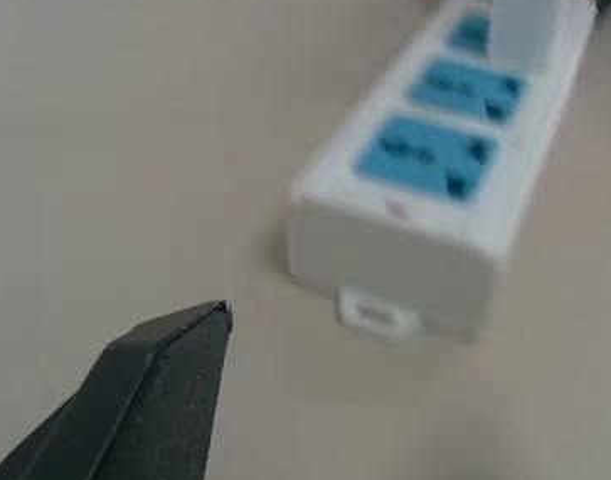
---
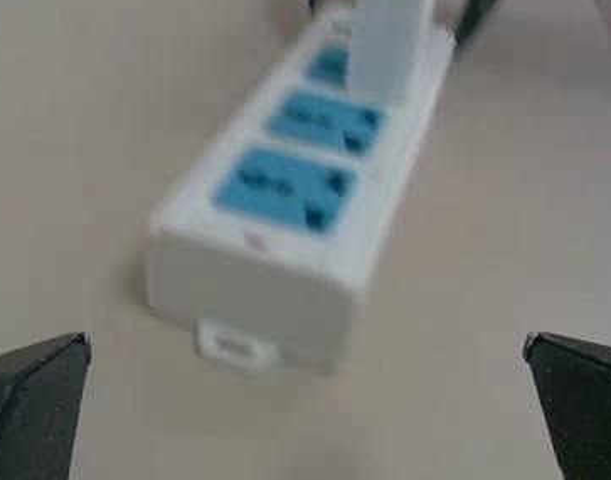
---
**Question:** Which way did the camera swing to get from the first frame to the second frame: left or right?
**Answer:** right

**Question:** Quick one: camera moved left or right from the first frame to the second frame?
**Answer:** right

